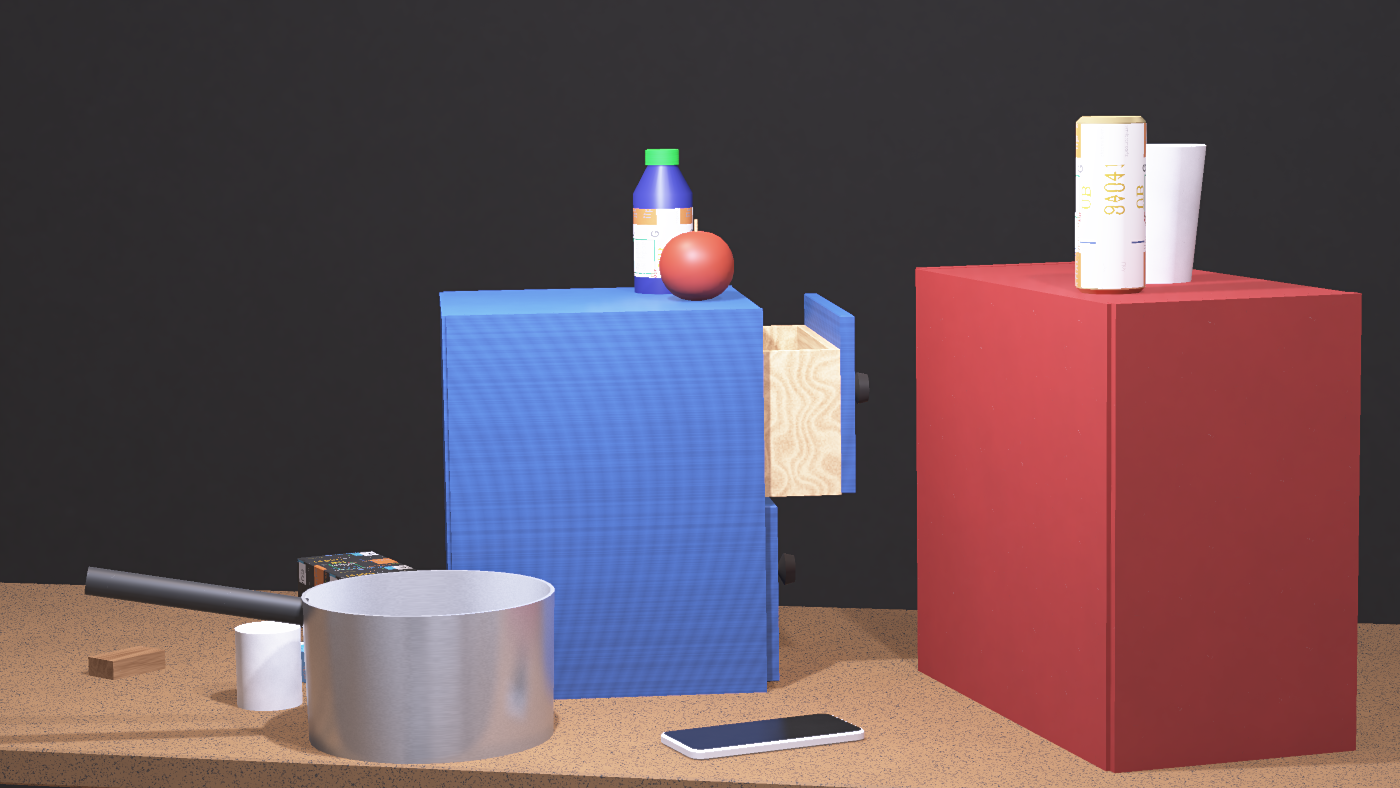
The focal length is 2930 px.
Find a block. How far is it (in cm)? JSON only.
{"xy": [126, 662], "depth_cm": 256.2}
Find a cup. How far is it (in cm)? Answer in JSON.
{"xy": [1172, 210], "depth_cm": 230.4}
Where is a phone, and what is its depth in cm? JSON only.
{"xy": [761, 736], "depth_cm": 227.4}
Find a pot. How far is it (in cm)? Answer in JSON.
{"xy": [401, 661], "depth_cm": 222.5}
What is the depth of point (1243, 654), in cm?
219.9
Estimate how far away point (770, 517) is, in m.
2.460
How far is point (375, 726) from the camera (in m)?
2.238
